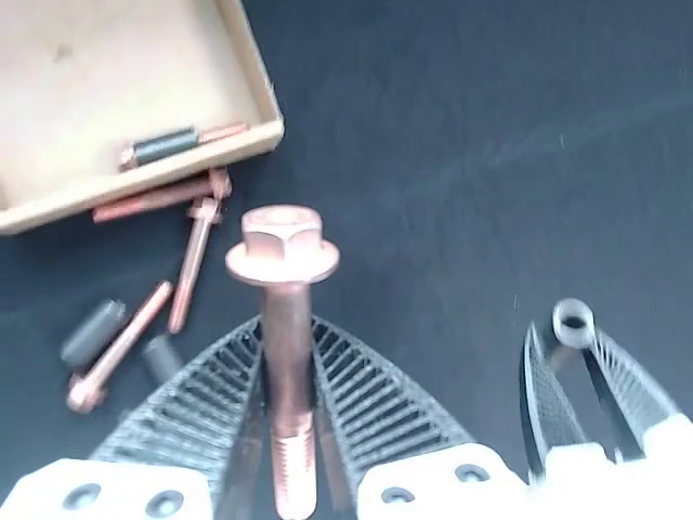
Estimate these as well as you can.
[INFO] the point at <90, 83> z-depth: 10.9 inches.
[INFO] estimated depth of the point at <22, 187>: 10.6 inches.
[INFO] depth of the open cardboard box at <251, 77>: 11.3 inches.
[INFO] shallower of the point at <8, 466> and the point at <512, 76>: The point at <8, 466>.
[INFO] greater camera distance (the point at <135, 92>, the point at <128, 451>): The point at <135, 92>.
